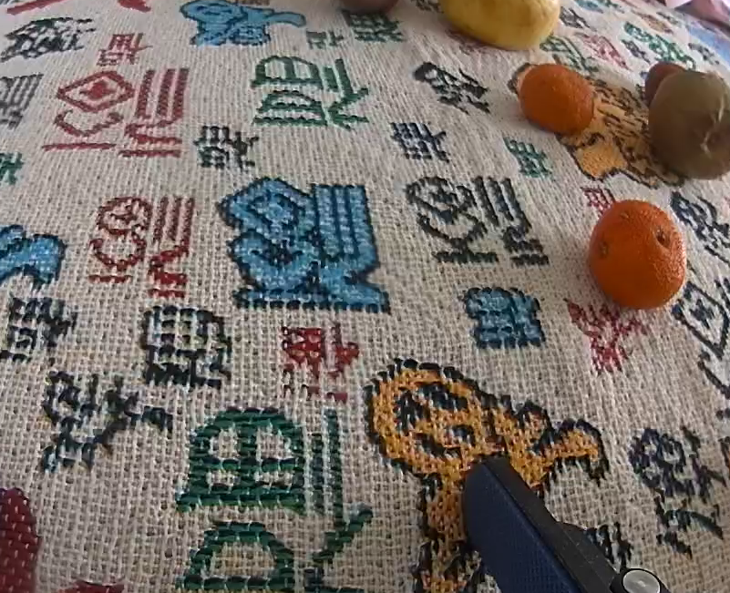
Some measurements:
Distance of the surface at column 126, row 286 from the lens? 13.3 cm.
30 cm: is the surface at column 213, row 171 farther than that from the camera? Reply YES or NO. NO.
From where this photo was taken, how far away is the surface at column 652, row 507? 12.1 cm.
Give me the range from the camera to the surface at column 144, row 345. 12.3 cm.
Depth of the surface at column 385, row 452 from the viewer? 11.9 cm.
